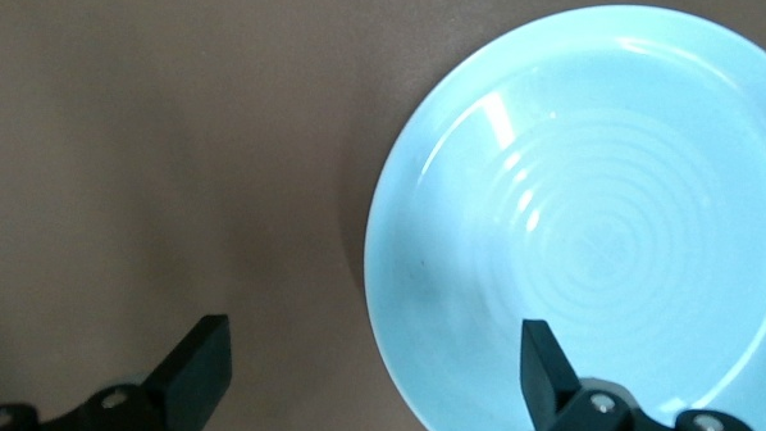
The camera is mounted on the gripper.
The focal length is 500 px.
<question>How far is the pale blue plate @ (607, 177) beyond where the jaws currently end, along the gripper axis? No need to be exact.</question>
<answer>4 centimetres in the pointing direction.</answer>
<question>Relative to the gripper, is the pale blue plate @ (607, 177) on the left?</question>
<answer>no</answer>
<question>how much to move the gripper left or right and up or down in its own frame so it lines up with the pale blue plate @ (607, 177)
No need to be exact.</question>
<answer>You'd move 9 centimetres right and 5 centimetres up.</answer>
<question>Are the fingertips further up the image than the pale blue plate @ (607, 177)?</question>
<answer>No.</answer>
